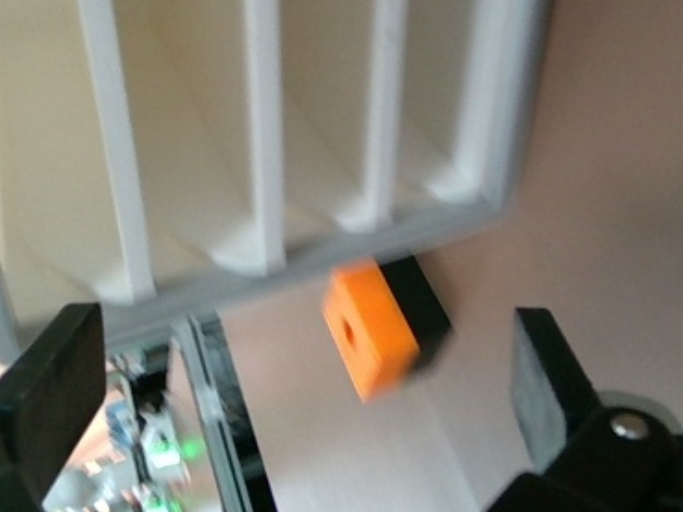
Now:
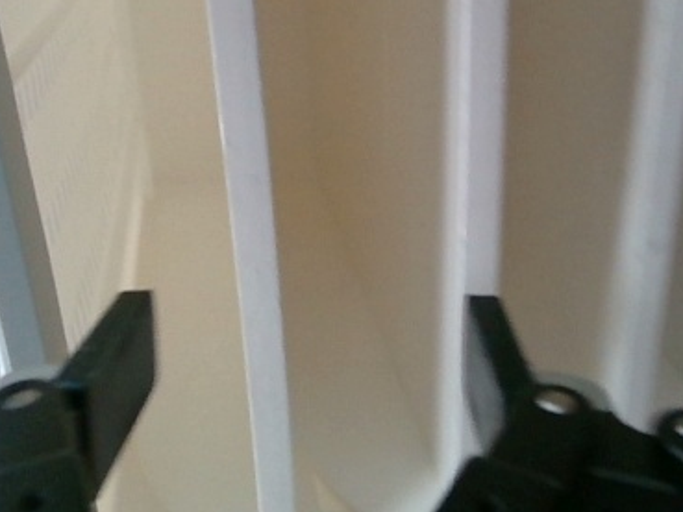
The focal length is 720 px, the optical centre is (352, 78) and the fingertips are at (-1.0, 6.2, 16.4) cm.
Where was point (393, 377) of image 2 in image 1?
[220, 163]
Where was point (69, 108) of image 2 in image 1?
out of view
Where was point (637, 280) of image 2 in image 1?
[382, 60]
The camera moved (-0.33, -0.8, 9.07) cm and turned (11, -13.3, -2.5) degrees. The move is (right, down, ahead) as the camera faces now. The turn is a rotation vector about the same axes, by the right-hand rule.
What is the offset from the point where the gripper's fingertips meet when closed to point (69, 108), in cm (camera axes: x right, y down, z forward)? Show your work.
Same point in image 1: out of view, so can't triangulate
Depth ~ 26.4 cm
Right of the camera = (x - centre x) * depth / focal length = (69 - 352) * 26.4 / 720 = -10.4 cm
Down from the camera = (y - centre y) * depth / focal length = (108 - 78) * 26.4 / 720 = 1.1 cm
From the fingertips = (right, down, depth) - fingertips = (-10.4, 1.1, 26.4) - (-1.0, 6.2, 16.4) = (-9.4, -5.1, 10.0) cm
Between the fingers? no
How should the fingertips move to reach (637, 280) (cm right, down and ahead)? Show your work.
Same point in image 1: (382, 60)
Lens distortion: small
Without the rotation = (382, 60) rotated by (-11, 13.3, 2.5) degrees = (554, 207)
Shift in x = 554 - 637 = -83 px
Pixels from centre = 554 - 352 = 202 px
Depth = (focal length * move right - pixels from centre * move ahead) / shift = (720 * (-0.33) - 202 * 9.07) / (-83) = (-237.6 - 1832.14) / (-83) = -2069.74 / (-83) = 24.9 cm
Right of the camera ~ 10.0 cm
Down from the camera ~ 7.1 cm
From the fingertips = (right, down, depth) - fingertips = (10.0, 7.1, 24.9) - (-1.0, 6.2, 16.4) = (11.0, 0.9, 8.5) cm
Between the fingers? no
